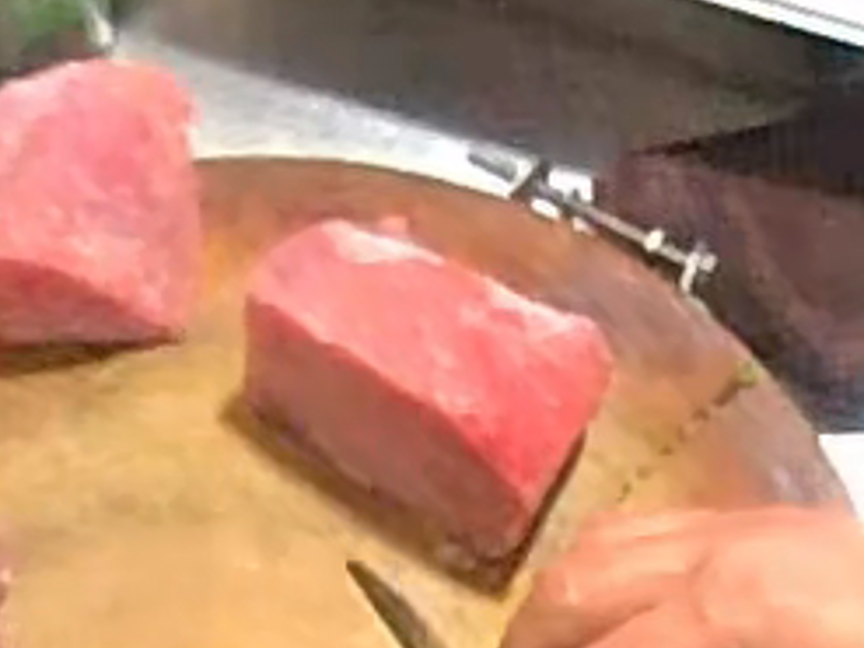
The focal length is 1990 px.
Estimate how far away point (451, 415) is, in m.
0.496
